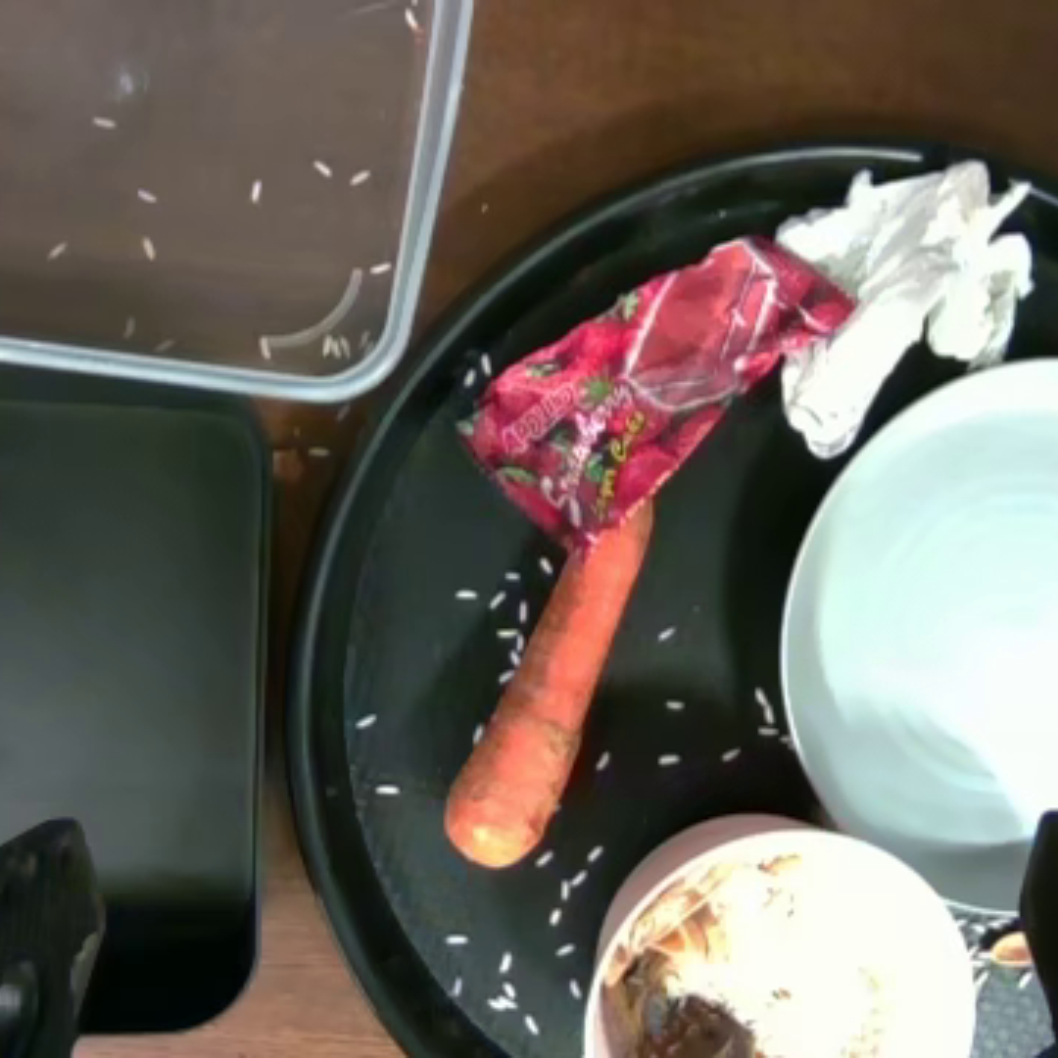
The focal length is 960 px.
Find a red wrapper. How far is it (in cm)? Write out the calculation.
Position in the image: (589, 421)
Endpoints: (509, 493), (781, 251)
Size in the image = sqrt((781 - 509)^2 + (493 - 251)^2) = 364 px
Physical size: about 11.8 cm
Distance from the camera = focal length * physical size / size in the image = 960 * 11.8 / 364 = 31.1 cm
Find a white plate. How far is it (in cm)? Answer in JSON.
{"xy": [1047, 621], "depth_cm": 33.6}
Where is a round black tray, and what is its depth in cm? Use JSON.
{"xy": [401, 659], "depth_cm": 31.1}
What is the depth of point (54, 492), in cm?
29.5
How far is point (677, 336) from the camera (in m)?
0.309
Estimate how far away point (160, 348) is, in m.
0.296
